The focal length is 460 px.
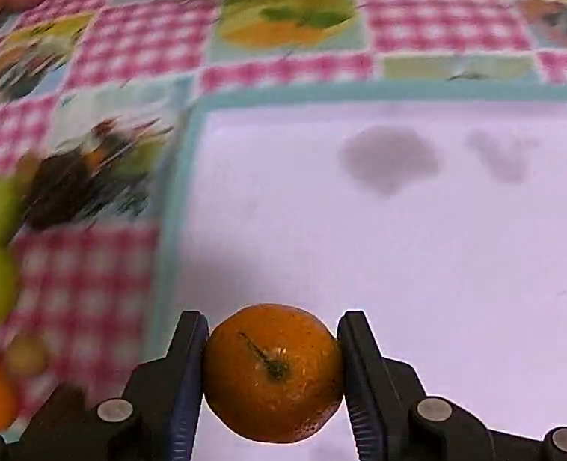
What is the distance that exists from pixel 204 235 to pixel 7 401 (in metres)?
0.139

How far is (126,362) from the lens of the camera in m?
0.218

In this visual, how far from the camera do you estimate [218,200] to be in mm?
250

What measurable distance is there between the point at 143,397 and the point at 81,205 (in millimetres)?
216

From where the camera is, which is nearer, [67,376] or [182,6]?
[67,376]

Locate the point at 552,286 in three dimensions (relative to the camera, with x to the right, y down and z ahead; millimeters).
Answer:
(135, 29, 202)

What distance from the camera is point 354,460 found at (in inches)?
7.13

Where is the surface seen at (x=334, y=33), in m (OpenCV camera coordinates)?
(0.037, -0.137, 0.299)

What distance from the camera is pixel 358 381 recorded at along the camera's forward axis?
3.55 inches

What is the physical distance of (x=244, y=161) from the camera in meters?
0.260

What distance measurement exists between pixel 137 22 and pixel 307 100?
0.193 meters

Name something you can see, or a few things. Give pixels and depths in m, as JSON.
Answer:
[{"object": "orange mandarin", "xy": [274, 382], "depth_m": 0.094}, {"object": "white tray", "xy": [420, 291], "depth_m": 0.212}]

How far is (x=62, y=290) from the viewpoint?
24.1cm

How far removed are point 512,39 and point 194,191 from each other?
0.786 ft

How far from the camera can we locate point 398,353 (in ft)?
0.658

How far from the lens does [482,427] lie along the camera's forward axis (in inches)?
2.74

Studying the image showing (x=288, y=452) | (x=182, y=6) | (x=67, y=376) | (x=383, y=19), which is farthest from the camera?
(x=182, y=6)

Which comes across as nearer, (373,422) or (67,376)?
(373,422)
